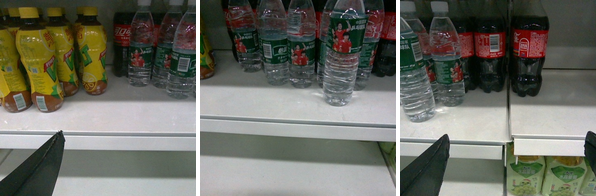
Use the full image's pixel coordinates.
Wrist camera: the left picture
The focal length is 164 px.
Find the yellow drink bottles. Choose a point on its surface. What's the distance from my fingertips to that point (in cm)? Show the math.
Where the fingertips would meet: pixel (129, 138), depth ~ 10.0 cm
Yellow drink bottles: pixel (43, 61), depth ~ 30.4 cm
Ahead = object depth - fingertip depth = 30.4 - 10.0 = 20.4 cm
Right of the fingertips ~ -14.3 cm
Down from the fingertips ~ -9.8 cm
Total distance = sqrt(ahead**2 + right**2 + down**2) = sqrt(20.4**2 + (-14.3)**2 + (-9.8)**2) = 26.8 cm
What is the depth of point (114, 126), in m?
0.327
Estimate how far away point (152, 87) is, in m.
0.479
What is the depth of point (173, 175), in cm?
50.9
